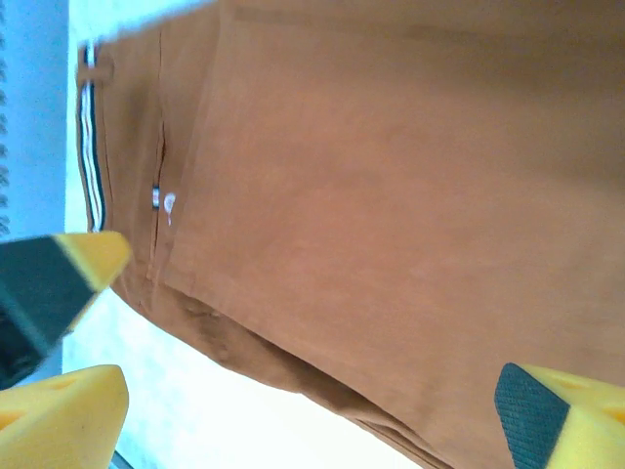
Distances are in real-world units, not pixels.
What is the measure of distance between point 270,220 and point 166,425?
27.0 centimetres

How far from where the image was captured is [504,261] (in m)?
0.17

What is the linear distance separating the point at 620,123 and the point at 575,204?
33 mm

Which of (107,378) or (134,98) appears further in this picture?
(134,98)

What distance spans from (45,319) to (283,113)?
162 millimetres

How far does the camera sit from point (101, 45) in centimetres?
34.2

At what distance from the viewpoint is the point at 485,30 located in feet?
0.55

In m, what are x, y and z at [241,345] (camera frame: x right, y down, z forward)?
(-0.049, 0.074, 0.266)

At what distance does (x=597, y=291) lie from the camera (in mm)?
153

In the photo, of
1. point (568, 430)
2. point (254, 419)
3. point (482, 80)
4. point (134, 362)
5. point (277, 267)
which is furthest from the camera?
point (134, 362)

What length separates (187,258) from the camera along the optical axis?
10.52 inches

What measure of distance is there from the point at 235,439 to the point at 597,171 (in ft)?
1.02

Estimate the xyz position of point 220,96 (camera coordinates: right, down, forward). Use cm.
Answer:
(-6.0, -9.2, 24.8)

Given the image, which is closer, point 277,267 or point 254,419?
point 277,267

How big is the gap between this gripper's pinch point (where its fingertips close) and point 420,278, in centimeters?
11.0

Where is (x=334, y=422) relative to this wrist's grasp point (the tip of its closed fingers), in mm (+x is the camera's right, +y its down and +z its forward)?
(14, 89, 166)

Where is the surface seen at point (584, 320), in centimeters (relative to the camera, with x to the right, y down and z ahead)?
(11.2, 3.4, 15.6)

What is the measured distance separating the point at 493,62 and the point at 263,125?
0.412 ft

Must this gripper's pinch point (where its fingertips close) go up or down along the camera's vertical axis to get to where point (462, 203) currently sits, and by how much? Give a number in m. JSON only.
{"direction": "up", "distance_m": 0.051}

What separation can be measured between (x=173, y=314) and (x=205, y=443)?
0.449 ft

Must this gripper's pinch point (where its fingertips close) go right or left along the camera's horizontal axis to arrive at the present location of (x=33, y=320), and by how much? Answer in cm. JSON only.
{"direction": "left", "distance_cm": 13.2}

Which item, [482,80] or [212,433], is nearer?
[482,80]

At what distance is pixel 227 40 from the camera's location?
9.62 inches

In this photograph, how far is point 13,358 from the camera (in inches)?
7.06

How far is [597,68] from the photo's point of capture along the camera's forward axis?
145 mm

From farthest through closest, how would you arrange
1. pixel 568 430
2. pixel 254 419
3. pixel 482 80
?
pixel 254 419 > pixel 482 80 > pixel 568 430

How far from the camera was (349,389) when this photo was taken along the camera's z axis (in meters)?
0.22
